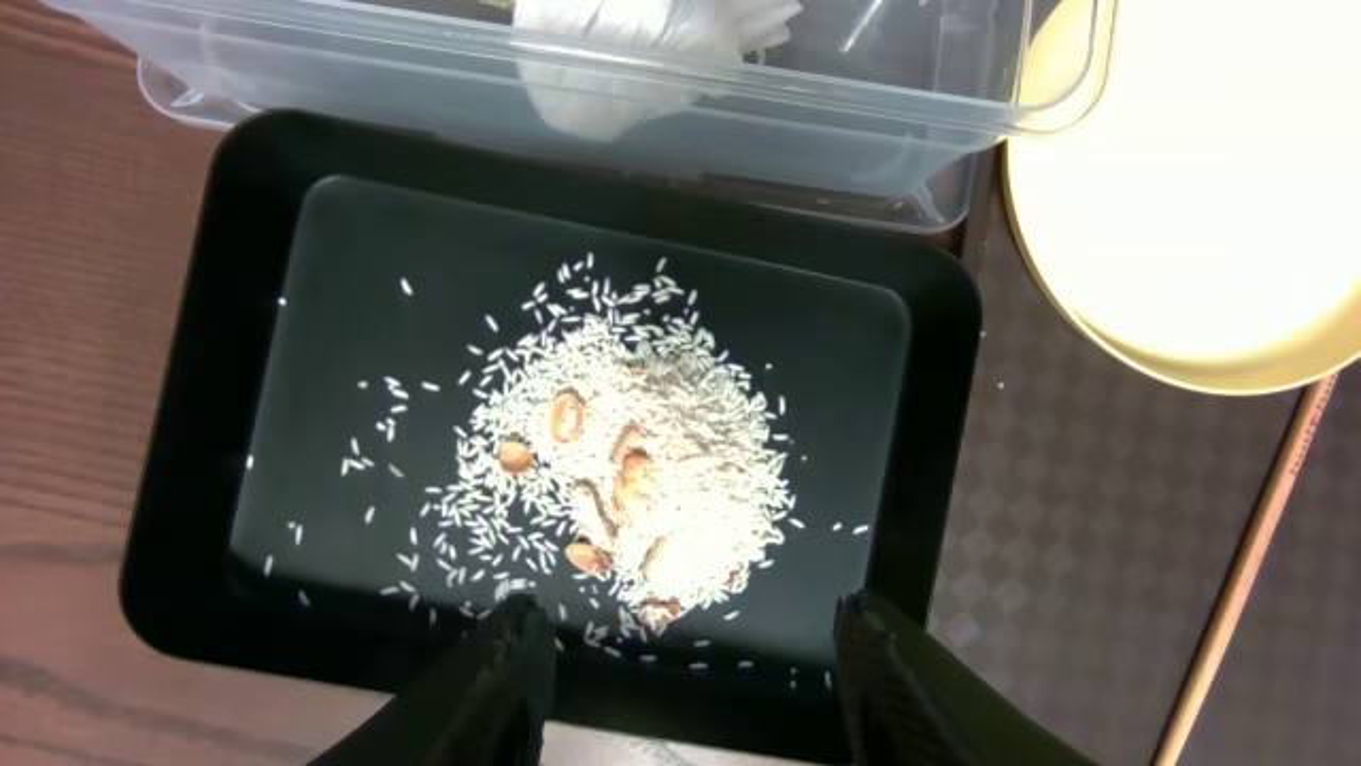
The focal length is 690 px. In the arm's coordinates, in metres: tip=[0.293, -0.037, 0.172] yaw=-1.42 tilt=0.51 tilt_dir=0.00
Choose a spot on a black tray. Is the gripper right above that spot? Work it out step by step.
Black tray: at (347, 205)
Where the gripper would land: (644, 492)
Error right in the picture ≈ -0.117 m
Error up in the picture ≈ 0.110 m
Picture right, in the arm's axes = (cos(yaw), sin(yaw)) = (cos(-1.42), sin(-1.42)) = (0.150, -0.989)
Picture up, in the arm's axes = (-sin(yaw), cos(yaw)) = (0.989, 0.150)
Move = error right × picture right + error up × picture up = -0.117 × (0.150, -0.989) + 0.110 × (0.989, 0.150) = (0.091, 0.132) m
New position = tip + move = (0.293, -0.037) + (0.091, 0.132) = (0.384, 0.095) m
Length of the move = √(0.091² + 0.132²) = 0.160 m
Lined up (within 0.02 m)? 0.160 ≥ 0.02, so no
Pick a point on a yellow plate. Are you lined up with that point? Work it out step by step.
Yellow plate: at (1183, 203)
Where the gripper would land: (644, 492)
Error right in the picture ≈ 0.224 m
Error up in the picture ≈ 0.121 m
Picture right, in the arm's axes = (cos(yaw), sin(yaw)) = (cos(-1.42), sin(-1.42)) = (0.150, -0.989)
Picture up, in the arm's axes = (-sin(yaw), cos(yaw)) = (0.989, 0.150)
Move = error right × picture right + error up × picture up = 0.224 × (0.150, -0.989) + 0.121 × (0.989, 0.150) = (0.153, -0.203) m
New position = tip + move = (0.293, -0.037) + (0.153, -0.203) = (0.446, -0.240) m
Length of the move = √(0.153² + (-0.203)²) = 0.254 m
Lined up (within 0.02 m)? 0.254 ≥ 0.02, so no
